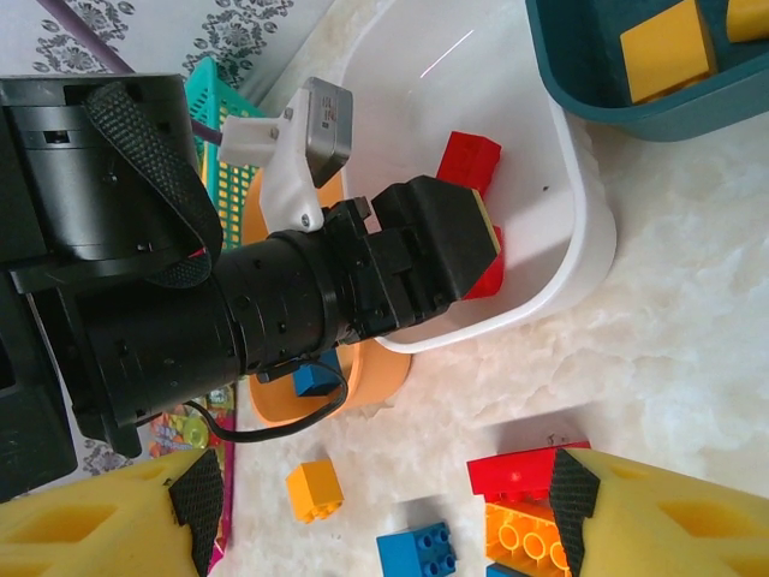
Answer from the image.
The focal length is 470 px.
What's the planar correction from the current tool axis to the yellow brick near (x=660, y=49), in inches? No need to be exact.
right by 5 in, up by 3 in
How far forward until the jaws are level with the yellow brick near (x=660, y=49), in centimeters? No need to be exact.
17 cm
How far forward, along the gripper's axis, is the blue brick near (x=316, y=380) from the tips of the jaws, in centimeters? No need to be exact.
26 cm
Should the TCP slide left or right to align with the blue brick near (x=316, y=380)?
left
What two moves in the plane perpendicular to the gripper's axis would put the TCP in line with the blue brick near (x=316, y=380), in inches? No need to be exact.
left by 2 in, down by 7 in
